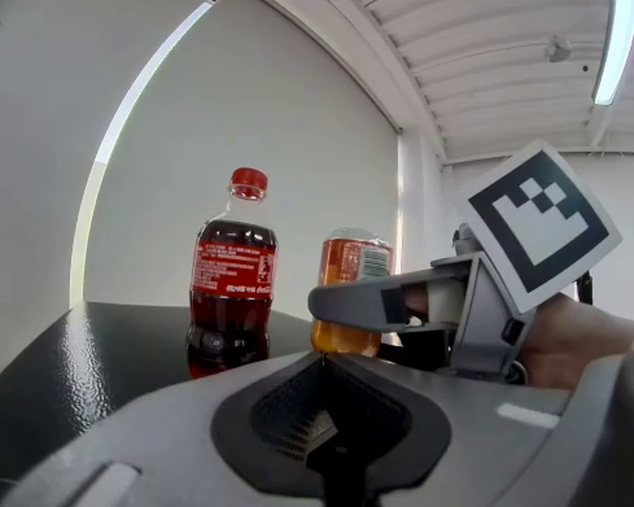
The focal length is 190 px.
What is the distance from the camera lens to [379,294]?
11.3 centimetres

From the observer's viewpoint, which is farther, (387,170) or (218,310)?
(387,170)

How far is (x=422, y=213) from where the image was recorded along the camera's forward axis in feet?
4.901

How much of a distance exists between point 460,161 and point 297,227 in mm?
2531

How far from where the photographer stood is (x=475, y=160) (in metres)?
1.970

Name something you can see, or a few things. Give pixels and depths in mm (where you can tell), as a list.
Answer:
- can (353, 267)
- cola bottle (231, 272): 115 mm

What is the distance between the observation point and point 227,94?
57.6 centimetres

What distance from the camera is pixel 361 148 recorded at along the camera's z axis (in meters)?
1.184

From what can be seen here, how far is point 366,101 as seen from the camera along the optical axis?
4.177ft

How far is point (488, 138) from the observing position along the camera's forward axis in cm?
167.7

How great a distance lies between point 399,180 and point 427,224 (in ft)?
1.561

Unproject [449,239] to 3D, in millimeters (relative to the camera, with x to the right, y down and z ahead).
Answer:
(1655, -187, 2166)

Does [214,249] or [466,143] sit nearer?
[214,249]

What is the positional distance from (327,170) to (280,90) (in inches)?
17.44

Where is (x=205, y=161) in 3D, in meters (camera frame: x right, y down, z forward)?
(-0.356, -0.294, 0.549)

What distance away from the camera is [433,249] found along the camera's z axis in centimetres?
164.6

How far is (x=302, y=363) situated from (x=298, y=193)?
796 mm

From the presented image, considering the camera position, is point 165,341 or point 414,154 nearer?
point 165,341
